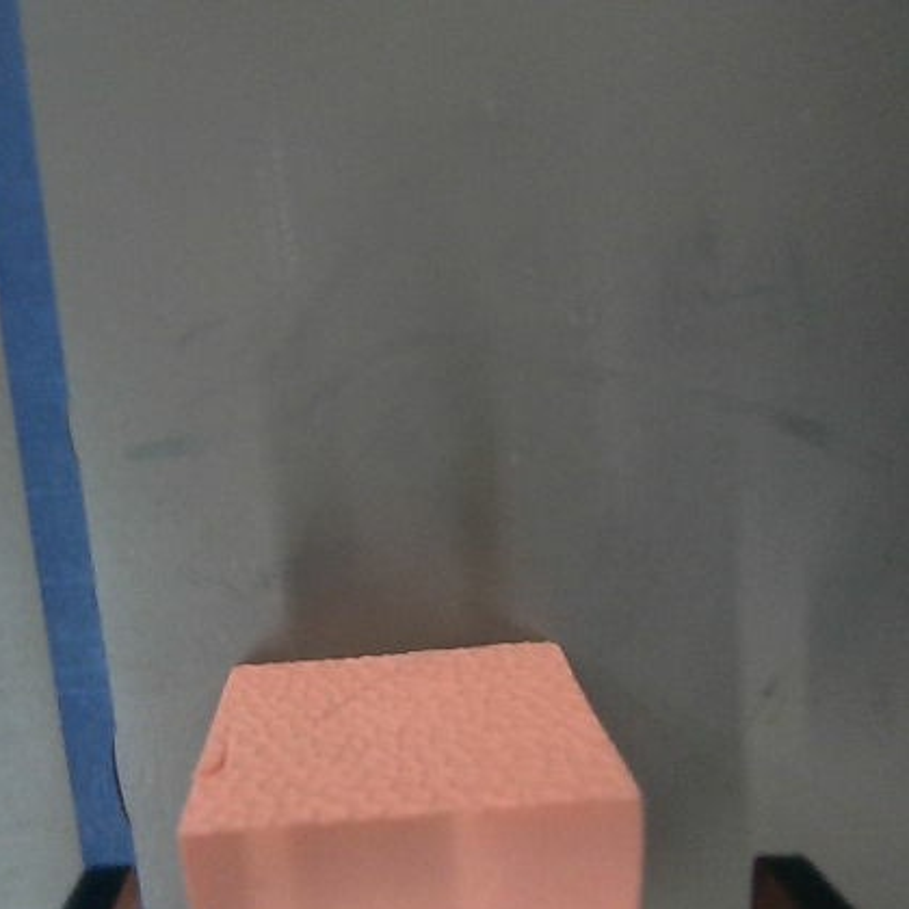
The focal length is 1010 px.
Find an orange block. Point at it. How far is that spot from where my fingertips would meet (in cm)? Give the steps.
Where the fingertips would meet: at (438, 884), depth: about 16.0 cm
Orange block: at (414, 823), depth: about 12.4 cm
Ahead = object depth - fingertip depth = 12.4 - 16.0 = -3.6 cm
Right of the fingertips: about -0.6 cm
Down from the fingertips: about -2.1 cm
Distance = sqrt(ahead^2 + right^2 + down^2) = sqrt((-3.6)^2 + (-0.6)^2 + (-2.1)^2) = 4.2 cm
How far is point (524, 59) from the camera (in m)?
0.163
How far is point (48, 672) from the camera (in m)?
0.184
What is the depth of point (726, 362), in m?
0.172
